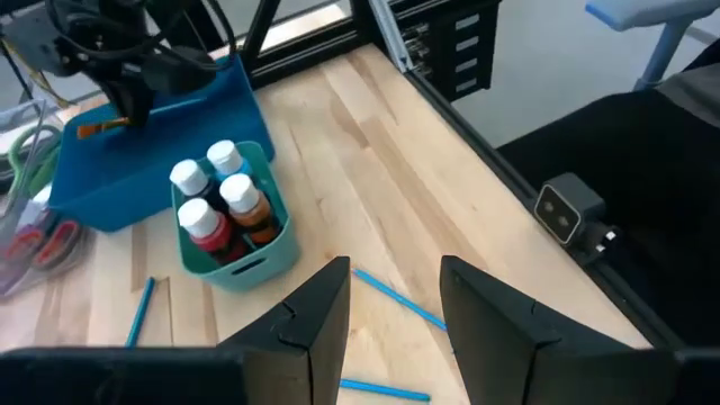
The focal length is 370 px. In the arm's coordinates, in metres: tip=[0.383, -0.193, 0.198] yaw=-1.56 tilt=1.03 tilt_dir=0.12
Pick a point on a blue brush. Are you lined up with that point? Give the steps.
Blue brush: pixel (389, 293)
Where the gripper would land, going straight down: (427, 403)
Error right in the picture ≈ -0.024 m
Error up in the picture ≈ 0.089 m
Picture right, in the arm's axes = (cos(yaw), sin(yaw)) = (cos(-1.56), sin(-1.56)) = (0.011, -1.000)
Picture up, in the arm's axes = (-sin(yaw), cos(yaw)) = (1.000, 0.011)
Move = error right · picture right + error up · picture up = -0.024 · (0.011, -1.000) + 0.089 · (1.000, 0.011) = (0.089, 0.025) m
New position = tip + move = (0.383, -0.193) + (0.089, 0.025) = (0.472, -0.168) m
Distance to move = √(0.089² + 0.025²) = 0.092 m
Lined up (within 0.02 m)? 0.092 ≥ 0.02, so no
